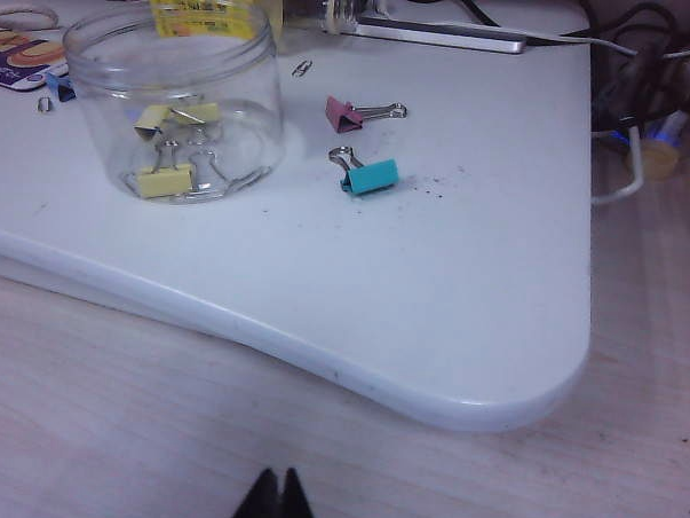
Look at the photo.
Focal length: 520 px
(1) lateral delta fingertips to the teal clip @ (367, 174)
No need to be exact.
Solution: Maybe 2 centimetres to the right.
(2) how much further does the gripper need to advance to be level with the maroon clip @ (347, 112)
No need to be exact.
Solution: Something like 25 centimetres.
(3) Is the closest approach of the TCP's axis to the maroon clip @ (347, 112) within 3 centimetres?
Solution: yes
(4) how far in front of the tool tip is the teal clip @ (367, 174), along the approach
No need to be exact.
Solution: 18 centimetres or so.
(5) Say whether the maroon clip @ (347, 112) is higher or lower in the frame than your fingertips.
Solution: The maroon clip @ (347, 112) is higher in the frame.
